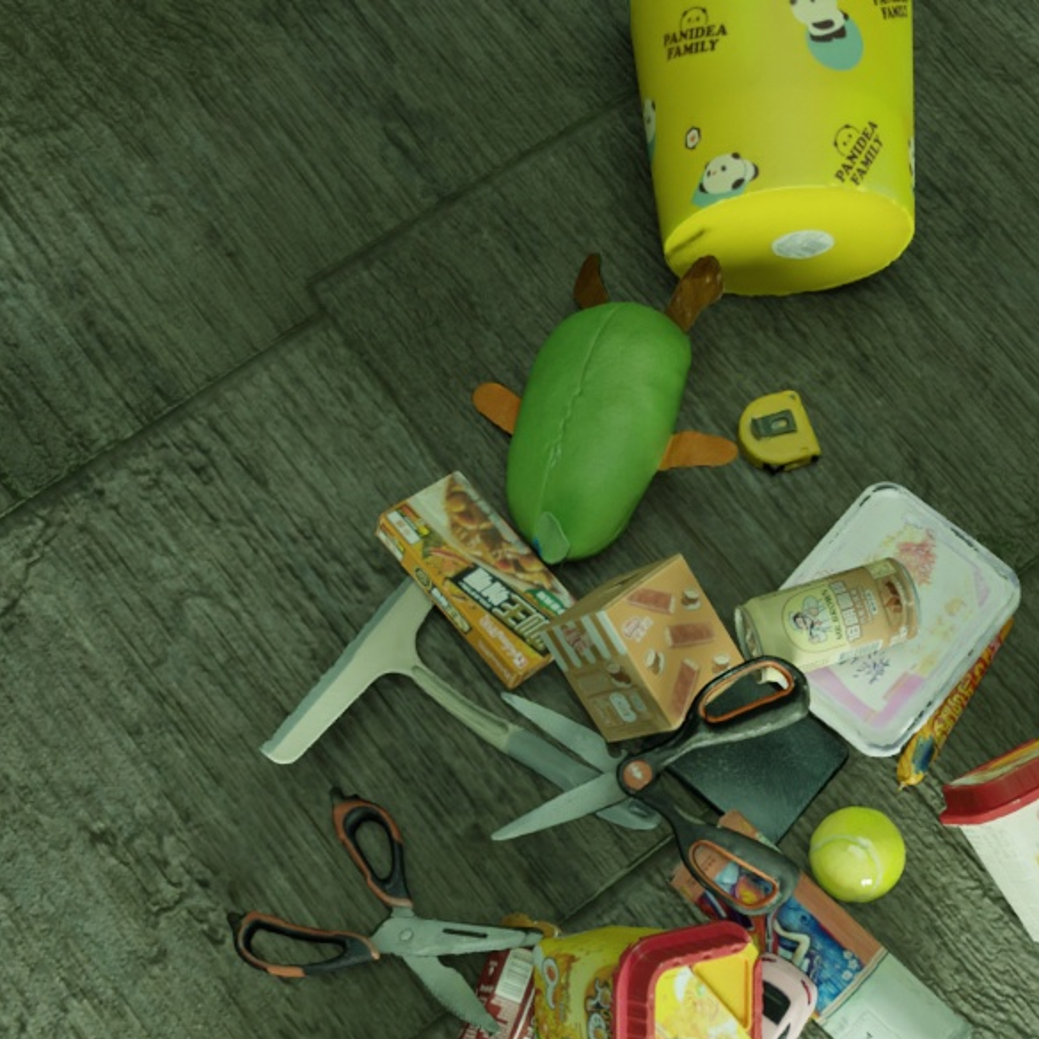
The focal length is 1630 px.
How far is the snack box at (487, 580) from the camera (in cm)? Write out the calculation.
Edges: (409, 496), (553, 662)
Physical size parallel to the image plane ≈ 15.5 cm
Size in the image = √((553 - 409)² + (662 - 496)²) = 220 px
Distance from the camera = focal length × physical size / size in the image = 1630 × 15.5 / 220 = 114.8 cm
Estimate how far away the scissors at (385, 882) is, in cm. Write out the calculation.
Edges: (334, 796), (532, 956)
Physical size parallel to the image plane ≈ 16.9 cm
Size in the image = √((532 - 334)² + (956 - 796)²) = 255 px
Distance from the camera = focal length × physical size / size in the image = 1630 × 16.9 / 255 = 108.0 cm
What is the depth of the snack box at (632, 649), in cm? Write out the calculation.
Edges: (574, 693), (715, 609)
Physical size parallel to the image plane ≈ 11.2 cm
Size in the image = √((715 - 574)² + (693 - 609)²) = 164 px
Distance from the camera = focal length × physical size / size in the image = 1630 × 11.2 / 164 = 111.3 cm
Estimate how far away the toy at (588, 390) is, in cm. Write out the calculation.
Edges: (592, 253), (592, 556)
Physical size parallel to the image plane ≈ 21.9 cm
Size in the image = 556 - 253 = 303 px
Distance from the camera = focal length × physical size / size in the image = 1630 × 21.9 / 303 = 117.8 cm
